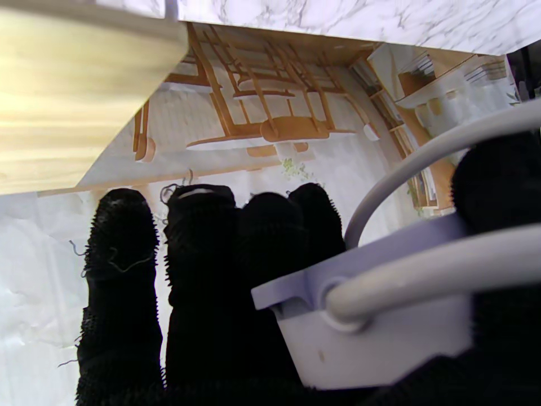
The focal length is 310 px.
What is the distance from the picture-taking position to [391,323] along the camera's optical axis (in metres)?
0.066

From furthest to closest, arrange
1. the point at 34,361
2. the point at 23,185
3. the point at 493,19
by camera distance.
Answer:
the point at 493,19
the point at 34,361
the point at 23,185

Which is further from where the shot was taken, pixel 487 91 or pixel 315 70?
pixel 487 91

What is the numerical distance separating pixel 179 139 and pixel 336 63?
55.9 cm

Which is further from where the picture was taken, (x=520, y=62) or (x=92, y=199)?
(x=520, y=62)

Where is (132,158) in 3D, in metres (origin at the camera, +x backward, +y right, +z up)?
(-0.510, -0.226, 0.073)

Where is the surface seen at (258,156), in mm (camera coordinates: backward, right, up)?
(-617, -22, 92)

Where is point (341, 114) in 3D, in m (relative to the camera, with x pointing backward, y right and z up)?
(-0.768, 0.177, 0.222)

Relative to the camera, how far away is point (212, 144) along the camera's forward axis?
0.582 m

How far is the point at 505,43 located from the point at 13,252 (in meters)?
0.955

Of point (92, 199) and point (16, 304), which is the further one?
point (92, 199)

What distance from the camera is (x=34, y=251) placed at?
0.424 metres

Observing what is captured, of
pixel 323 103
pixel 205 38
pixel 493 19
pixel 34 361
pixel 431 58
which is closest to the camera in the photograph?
pixel 34 361

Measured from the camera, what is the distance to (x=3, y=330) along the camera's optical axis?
0.393 meters

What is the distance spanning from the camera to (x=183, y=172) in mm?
543

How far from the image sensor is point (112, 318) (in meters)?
0.098

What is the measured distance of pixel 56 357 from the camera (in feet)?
1.338

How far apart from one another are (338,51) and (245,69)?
0.380 meters

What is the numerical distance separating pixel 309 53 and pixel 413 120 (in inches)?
15.70

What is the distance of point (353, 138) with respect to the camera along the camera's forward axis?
0.752 meters

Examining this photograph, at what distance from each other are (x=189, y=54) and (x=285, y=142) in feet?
0.846

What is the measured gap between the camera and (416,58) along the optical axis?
3.366 feet

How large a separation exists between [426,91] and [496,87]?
281 millimetres
